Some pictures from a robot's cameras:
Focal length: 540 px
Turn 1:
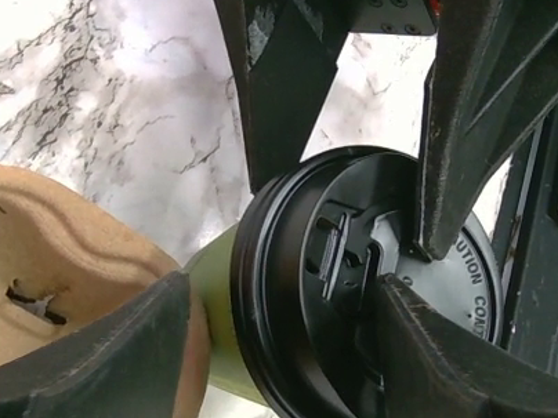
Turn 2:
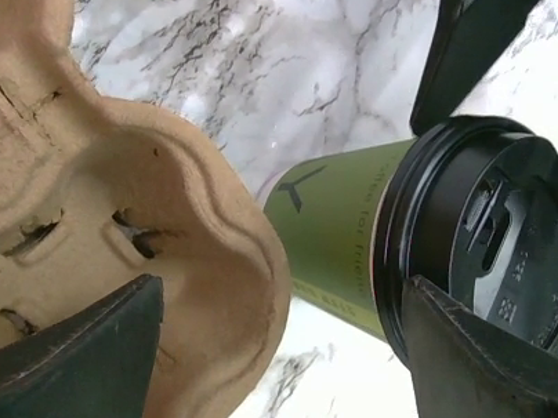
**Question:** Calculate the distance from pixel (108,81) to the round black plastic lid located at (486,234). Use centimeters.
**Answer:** Around 15.0 cm

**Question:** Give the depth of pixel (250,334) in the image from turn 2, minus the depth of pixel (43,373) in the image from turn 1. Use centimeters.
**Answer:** 9.7 cm

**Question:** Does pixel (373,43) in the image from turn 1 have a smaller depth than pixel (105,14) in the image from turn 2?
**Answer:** No

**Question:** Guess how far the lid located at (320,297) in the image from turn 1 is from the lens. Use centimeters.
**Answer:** Around 13.3 cm

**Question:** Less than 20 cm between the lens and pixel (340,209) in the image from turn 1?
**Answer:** Yes

